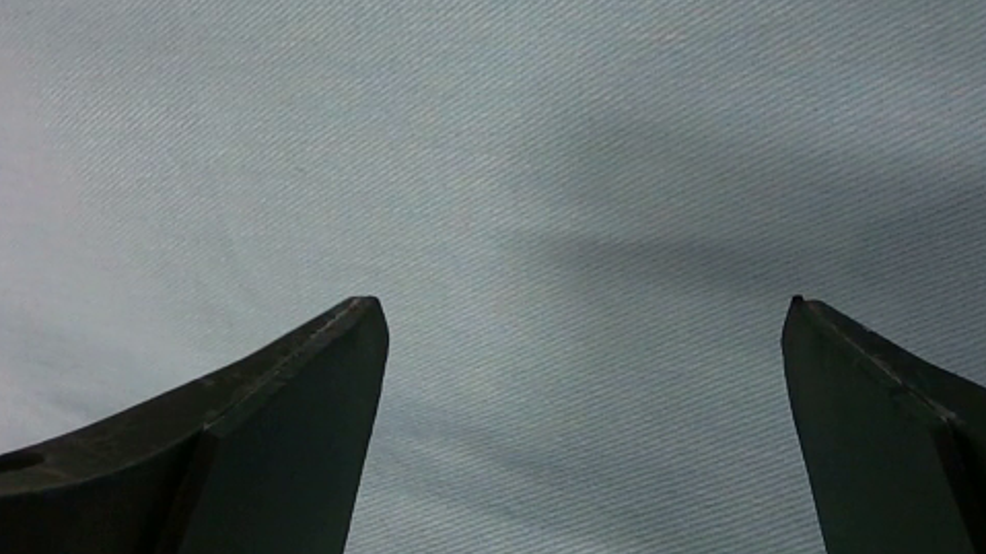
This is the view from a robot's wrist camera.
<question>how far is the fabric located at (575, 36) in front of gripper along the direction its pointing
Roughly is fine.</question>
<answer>~6 cm</answer>
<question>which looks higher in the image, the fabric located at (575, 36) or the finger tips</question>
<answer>the fabric located at (575, 36)</answer>
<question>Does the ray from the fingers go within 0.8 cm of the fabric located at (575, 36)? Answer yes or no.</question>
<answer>no</answer>
